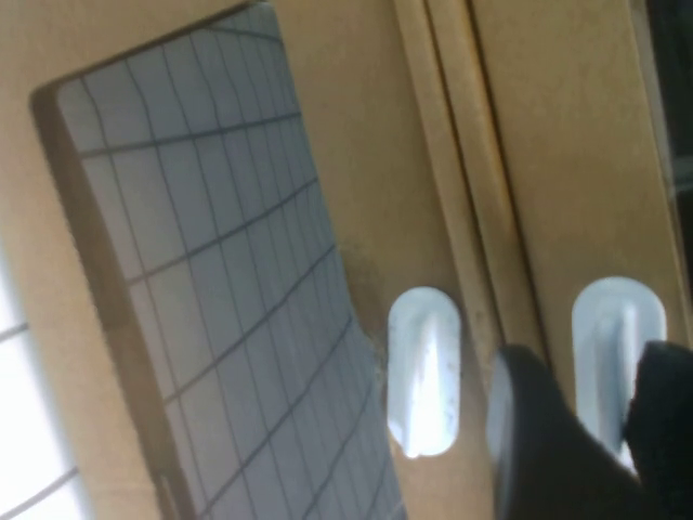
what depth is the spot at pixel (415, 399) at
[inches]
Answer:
5.7 in.
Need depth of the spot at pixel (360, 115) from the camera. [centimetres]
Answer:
14.0 cm.
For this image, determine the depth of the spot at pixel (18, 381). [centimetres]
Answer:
20.3 cm.
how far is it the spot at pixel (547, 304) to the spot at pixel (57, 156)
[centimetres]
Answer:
13.1 cm.
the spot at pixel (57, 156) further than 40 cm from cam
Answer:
Nope.
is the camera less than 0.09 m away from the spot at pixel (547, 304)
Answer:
Nope.
